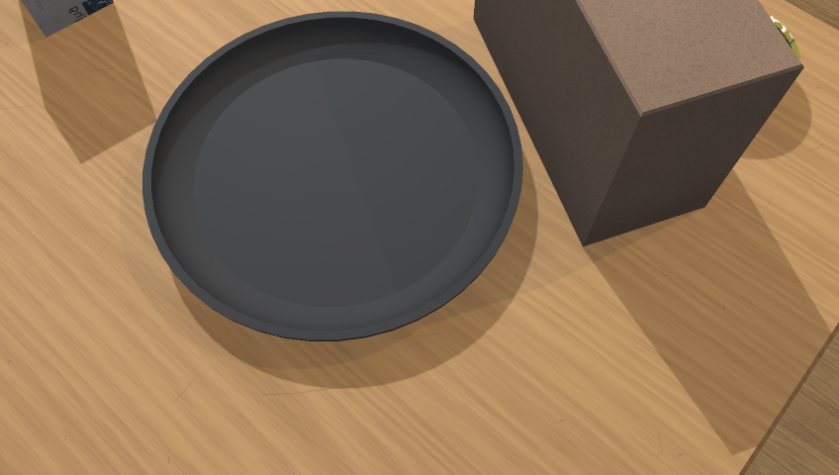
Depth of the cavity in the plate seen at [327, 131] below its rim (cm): 1.2 centimetres
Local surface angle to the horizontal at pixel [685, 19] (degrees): 0 deg
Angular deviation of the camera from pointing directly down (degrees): 25 deg
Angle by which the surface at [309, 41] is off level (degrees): 33 deg
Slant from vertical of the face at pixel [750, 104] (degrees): 0 deg
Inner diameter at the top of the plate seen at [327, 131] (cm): 14.3 centimetres
